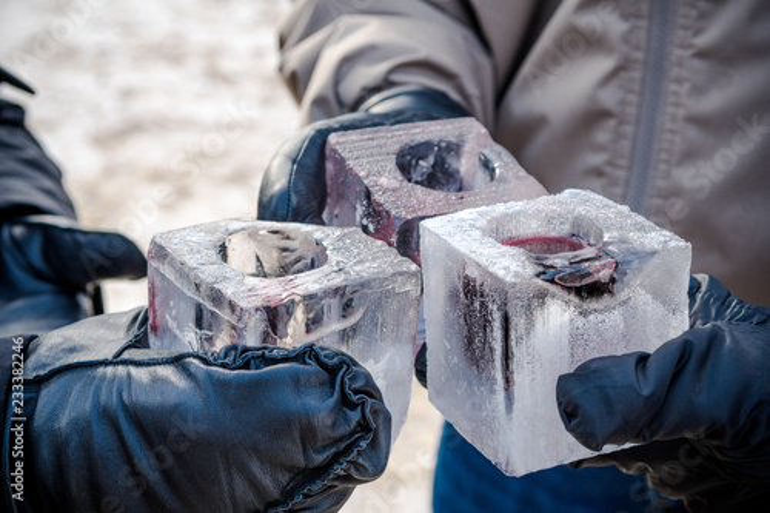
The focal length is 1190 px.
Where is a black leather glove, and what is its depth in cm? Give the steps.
Location: (308, 151)
Endpoints: (257, 205), (436, 91)
Apparent size = √((436 − 257)² + (205 − 91)²) = 212 px
True size ≈ 8.7 cm
Distance = focal length × true size / apparent size = 1190 × 8.7 / 212 = 48.8 cm
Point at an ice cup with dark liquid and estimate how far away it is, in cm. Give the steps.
Location: (287, 296)
Endpoints: (148, 268), (416, 321)
Apparent size = √((416 − 148)² + (321 − 268)²) = 273 px
True size ≈ 9.5 cm
Distance = focal length × true size / apparent size = 1190 × 9.5 / 273 = 41.4 cm
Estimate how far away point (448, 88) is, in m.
0.56
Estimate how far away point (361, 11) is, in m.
0.59
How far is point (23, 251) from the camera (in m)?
0.56
